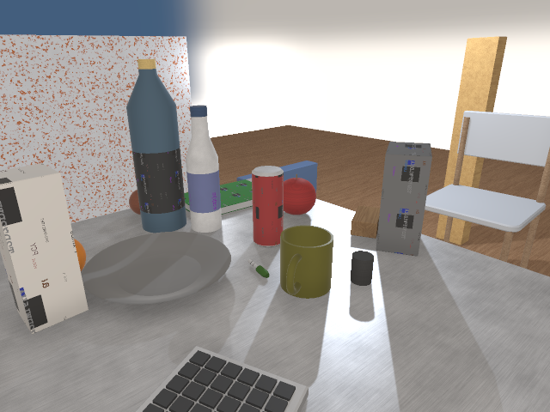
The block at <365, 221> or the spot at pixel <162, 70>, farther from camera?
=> spot at pixel <162, 70>
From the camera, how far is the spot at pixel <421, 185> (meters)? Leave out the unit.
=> 0.61
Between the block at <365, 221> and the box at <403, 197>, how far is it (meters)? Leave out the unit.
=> 0.10
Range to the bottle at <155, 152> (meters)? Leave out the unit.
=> 0.67
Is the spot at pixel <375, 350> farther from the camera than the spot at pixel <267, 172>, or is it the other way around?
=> spot at pixel <267, 172>
